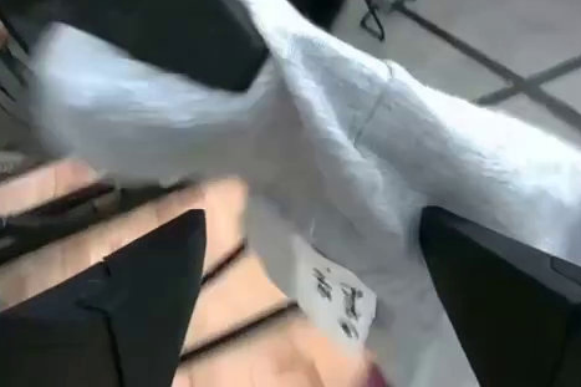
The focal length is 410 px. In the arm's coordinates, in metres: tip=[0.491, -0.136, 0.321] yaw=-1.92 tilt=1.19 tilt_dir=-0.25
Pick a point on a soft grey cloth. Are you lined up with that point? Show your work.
Soft grey cloth: pixel (388, 152)
Spot straight below the gripper: (325, 230)
Gap right in the picture ≈ 0.019 m
Gap up in the picture ≈ 0.006 m
Picture right, in the arm's axes = (cos(yaw), sin(yaw)) = (cos(-1.92), sin(-1.92)) = (-0.342, -0.940)
Picture up, in the arm's axes = (-sin(yaw), cos(yaw)) = (0.940, -0.342)
Move = gap right · picture right + gap up · picture up = 0.019 · (-0.342, -0.940) + 0.006 · (0.940, -0.342) = (-0.001, -0.020) m
Target = tip + move = (0.491, -0.136) + (-0.001, -0.020) = (0.490, -0.156) m
Length of the move = √((-0.001)² + (-0.020)²) = 0.02002 m
Lined up (within 0.02 m)? 0.02002 ≥ 0.02, so no
